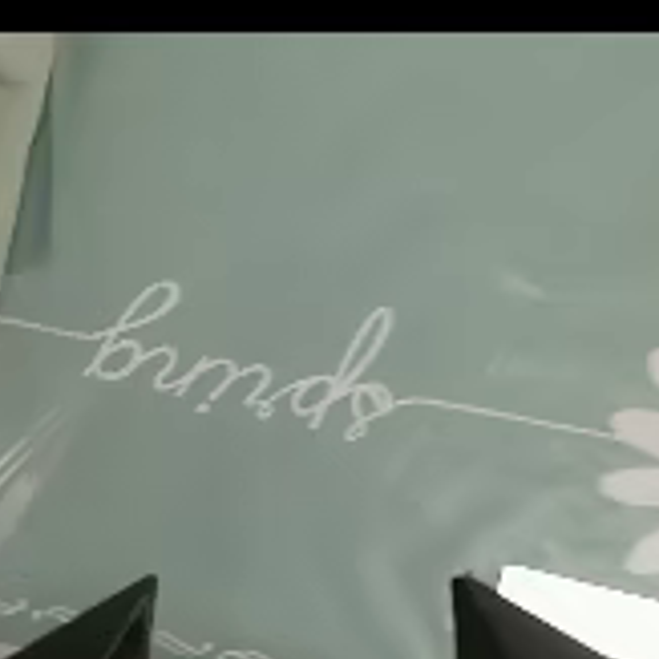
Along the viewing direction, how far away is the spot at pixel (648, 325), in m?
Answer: 0.268 meters.
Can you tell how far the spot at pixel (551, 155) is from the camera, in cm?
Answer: 26.3 centimeters.
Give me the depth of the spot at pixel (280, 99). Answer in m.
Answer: 0.268 meters.
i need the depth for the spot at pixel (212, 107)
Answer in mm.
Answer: 270 millimeters.
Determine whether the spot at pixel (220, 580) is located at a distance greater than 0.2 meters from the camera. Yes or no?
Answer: Yes.
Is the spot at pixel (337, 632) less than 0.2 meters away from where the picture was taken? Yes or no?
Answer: No.
